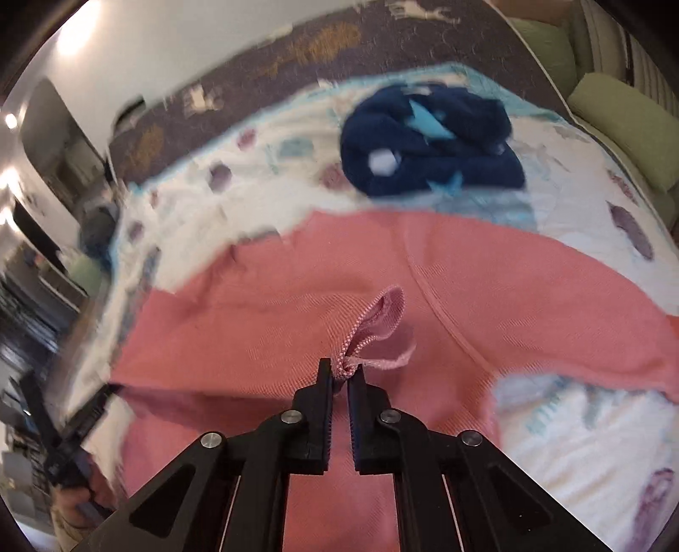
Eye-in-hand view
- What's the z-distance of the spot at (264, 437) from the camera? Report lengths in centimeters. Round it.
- 7 centimeters
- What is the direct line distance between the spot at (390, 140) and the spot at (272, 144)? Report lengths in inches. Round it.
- 21 inches
